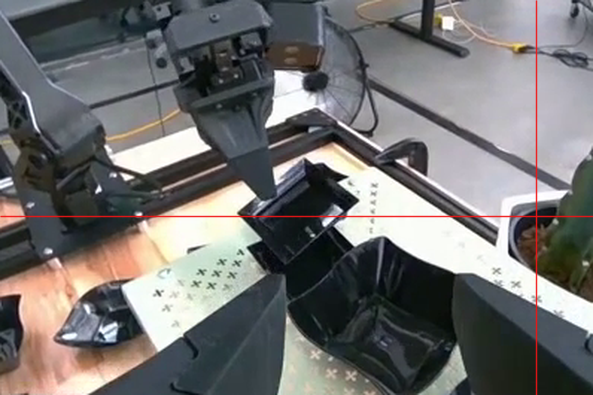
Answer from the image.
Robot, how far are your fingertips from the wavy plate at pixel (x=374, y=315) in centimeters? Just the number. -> 19.1
